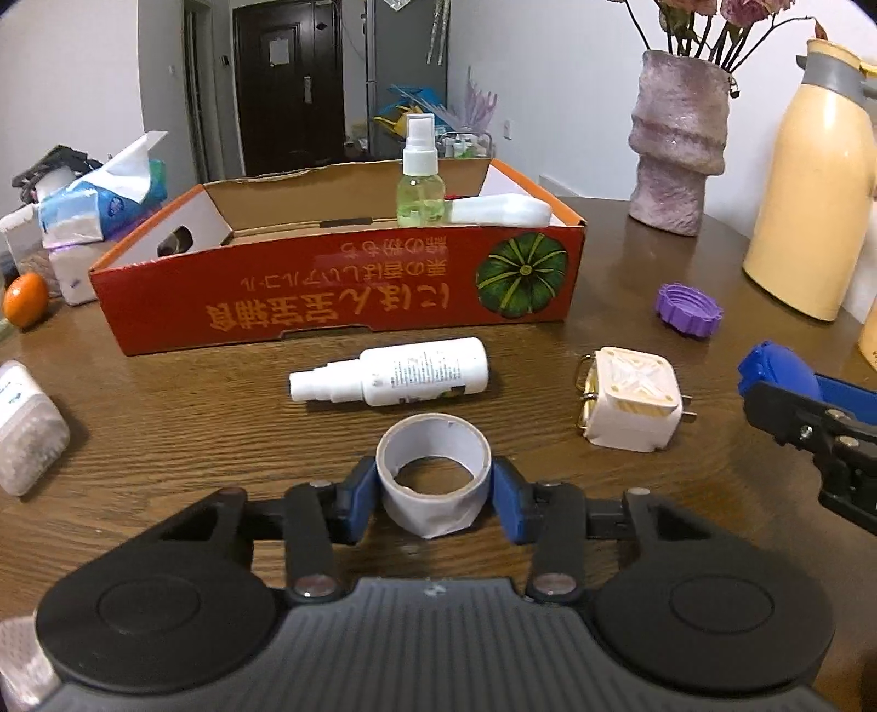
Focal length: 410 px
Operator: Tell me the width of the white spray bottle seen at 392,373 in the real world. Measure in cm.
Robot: roughly 2.8 centimeters
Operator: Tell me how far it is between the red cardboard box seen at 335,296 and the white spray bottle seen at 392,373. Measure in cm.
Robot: The distance is about 7.3 centimeters.
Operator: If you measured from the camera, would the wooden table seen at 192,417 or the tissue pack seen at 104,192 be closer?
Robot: The wooden table is nearer.
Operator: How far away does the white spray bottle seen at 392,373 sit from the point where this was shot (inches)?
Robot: 7.5 inches.
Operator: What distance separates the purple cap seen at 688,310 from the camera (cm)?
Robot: It's 25.6 centimeters away.
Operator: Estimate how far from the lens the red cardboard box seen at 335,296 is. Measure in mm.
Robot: Depth: 233 millimeters.
